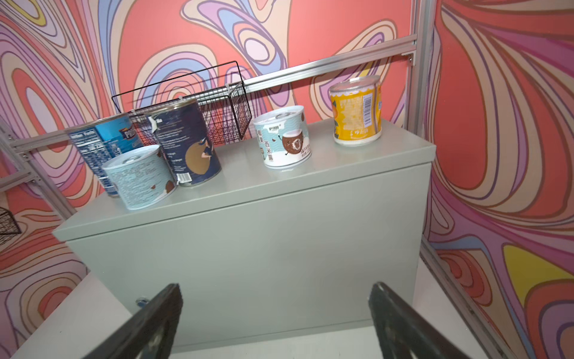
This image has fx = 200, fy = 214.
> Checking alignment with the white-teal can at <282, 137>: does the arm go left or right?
right
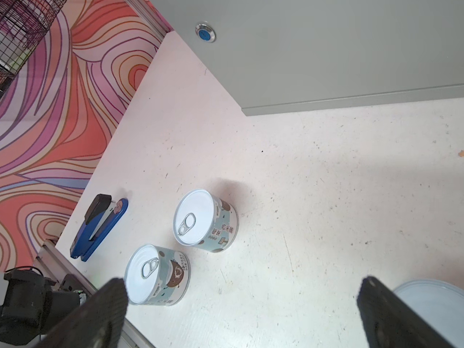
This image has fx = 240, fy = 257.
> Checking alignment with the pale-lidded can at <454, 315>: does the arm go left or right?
right
